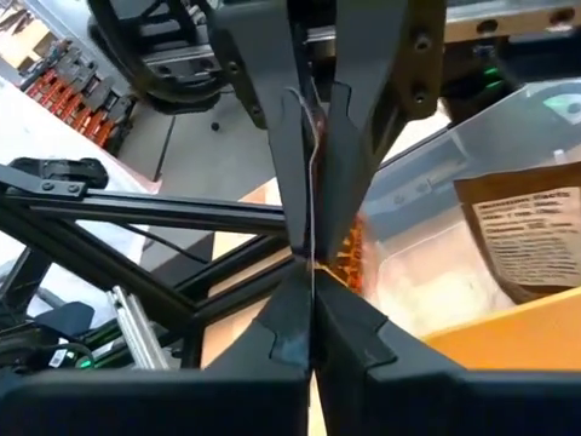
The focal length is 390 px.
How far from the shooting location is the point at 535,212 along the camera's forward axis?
0.173 metres

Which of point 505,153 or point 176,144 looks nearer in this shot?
point 505,153

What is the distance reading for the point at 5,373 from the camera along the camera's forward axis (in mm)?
459

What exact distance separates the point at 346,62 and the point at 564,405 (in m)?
0.105

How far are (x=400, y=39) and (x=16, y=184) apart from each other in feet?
1.038

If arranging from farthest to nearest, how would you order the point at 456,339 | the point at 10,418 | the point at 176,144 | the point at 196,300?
the point at 176,144, the point at 196,300, the point at 456,339, the point at 10,418

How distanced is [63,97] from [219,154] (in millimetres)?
2026

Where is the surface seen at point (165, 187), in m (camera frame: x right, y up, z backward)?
(-0.957, 0.235, -2.942)

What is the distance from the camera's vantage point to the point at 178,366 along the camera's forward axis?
41.4cm

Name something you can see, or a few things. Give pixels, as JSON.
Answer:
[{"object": "clear tray", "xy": [454, 164]}]

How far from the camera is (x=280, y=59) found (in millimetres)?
125

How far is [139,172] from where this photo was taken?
3.365 m

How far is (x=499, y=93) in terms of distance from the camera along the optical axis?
0.285 m

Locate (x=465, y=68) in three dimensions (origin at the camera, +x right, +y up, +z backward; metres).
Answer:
(0.111, 0.095, -0.253)

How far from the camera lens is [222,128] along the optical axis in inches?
116.52

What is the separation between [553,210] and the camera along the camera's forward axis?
16.9cm

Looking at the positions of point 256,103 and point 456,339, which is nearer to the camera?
point 256,103

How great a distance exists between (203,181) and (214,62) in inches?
98.38
